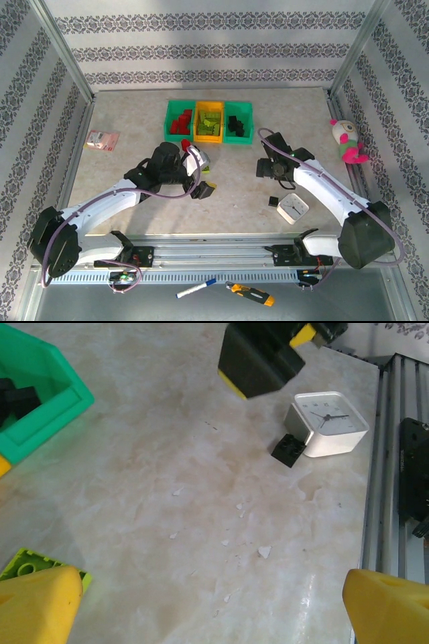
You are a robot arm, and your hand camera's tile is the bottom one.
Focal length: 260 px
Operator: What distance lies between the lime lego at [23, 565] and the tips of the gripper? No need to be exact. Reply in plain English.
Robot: The fingertips are 21 centimetres from the lime lego at [23, 565].
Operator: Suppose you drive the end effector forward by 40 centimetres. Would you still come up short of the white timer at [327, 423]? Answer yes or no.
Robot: no
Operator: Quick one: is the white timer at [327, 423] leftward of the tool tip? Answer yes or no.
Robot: no
